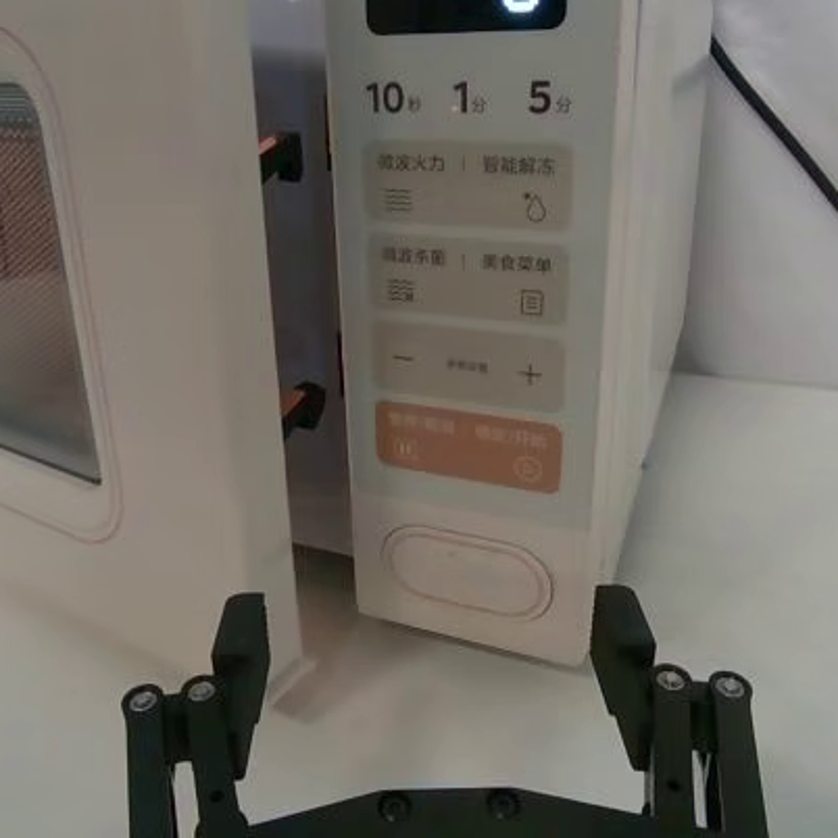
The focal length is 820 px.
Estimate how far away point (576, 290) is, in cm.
21.9
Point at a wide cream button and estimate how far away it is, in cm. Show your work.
Pixel: (467, 572)
Edge pixels: (381, 552), (550, 591)
Apparent span = √((550 - 381)² + (591 - 552)²) = 173 px
True span ≈ 5.7 cm
Depth = focal length · true span / apparent span = 820 · 5.7 / 173 = 27.0 cm
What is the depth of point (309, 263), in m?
0.253
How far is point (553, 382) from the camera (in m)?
0.230
